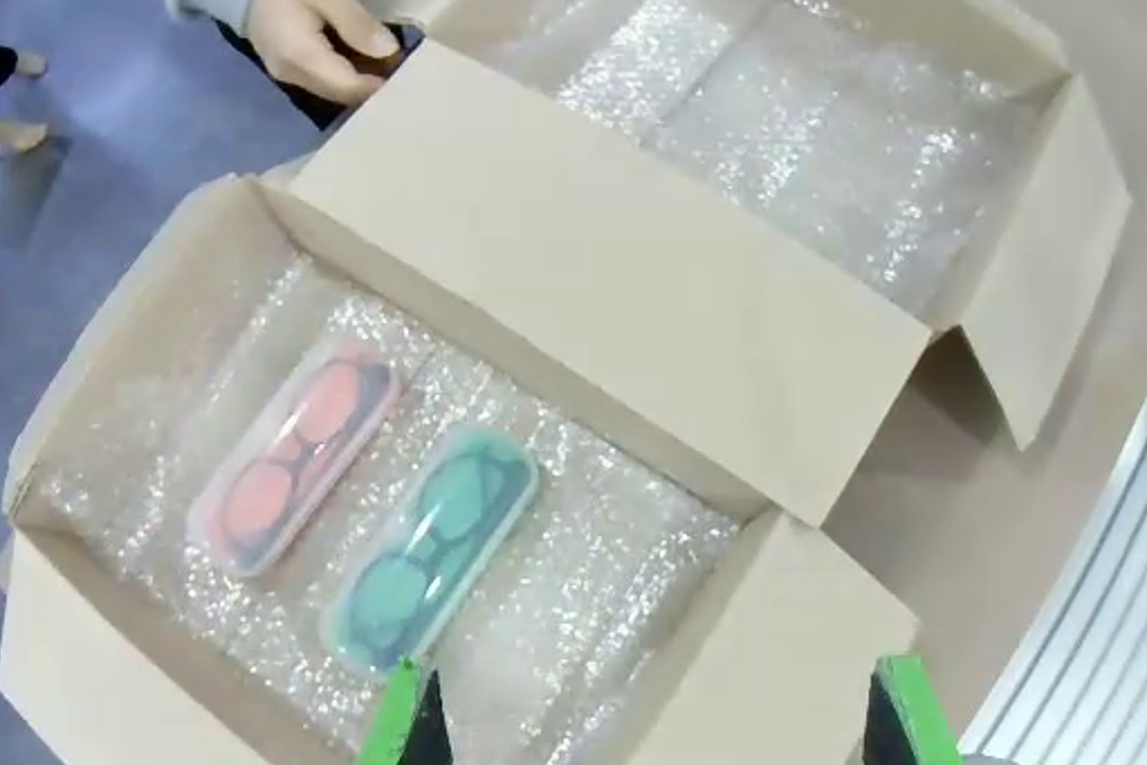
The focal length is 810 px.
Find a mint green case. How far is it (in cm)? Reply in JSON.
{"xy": [434, 546], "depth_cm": 47.5}
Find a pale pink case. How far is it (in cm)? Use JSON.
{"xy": [292, 465], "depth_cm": 48.6}
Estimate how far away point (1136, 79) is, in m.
0.58
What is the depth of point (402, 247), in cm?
43.6
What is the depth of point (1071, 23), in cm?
58.7
